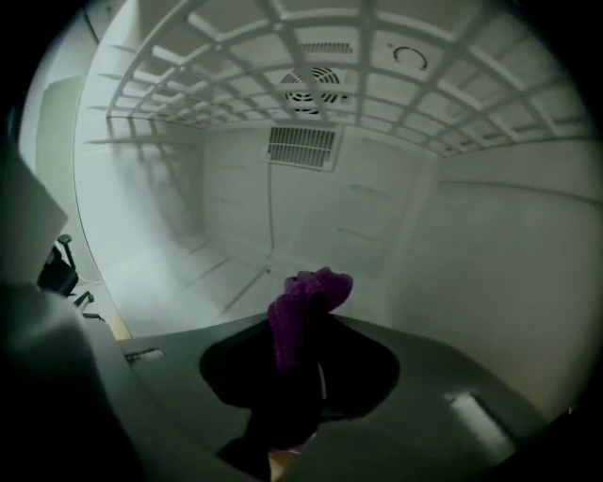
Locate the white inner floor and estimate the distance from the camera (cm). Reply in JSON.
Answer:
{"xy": [188, 273], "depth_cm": 16.7}

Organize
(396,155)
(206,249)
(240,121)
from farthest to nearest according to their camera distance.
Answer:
(206,249) → (240,121) → (396,155)

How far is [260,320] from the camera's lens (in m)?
0.079

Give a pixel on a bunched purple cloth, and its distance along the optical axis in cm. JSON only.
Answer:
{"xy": [306, 299], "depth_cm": 8.5}

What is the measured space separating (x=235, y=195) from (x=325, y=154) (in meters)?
0.153

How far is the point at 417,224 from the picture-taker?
141mm

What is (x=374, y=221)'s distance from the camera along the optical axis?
0.166 meters

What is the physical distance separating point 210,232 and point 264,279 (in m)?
0.150

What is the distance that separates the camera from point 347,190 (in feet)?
0.545

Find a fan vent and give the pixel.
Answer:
(326, 77)

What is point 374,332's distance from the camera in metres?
0.063

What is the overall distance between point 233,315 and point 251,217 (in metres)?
0.146

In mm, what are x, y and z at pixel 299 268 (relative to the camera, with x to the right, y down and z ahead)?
(-6, 42, 219)

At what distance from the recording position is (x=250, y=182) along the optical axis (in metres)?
0.202

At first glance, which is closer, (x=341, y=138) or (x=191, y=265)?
(x=341, y=138)

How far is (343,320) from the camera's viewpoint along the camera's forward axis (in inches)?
3.27

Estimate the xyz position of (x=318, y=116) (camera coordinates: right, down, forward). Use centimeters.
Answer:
(1.9, -15.0, 13.7)

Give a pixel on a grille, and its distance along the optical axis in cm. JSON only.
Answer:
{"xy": [301, 147], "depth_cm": 16.5}

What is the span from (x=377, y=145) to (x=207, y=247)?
0.300m

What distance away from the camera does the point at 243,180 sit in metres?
0.203
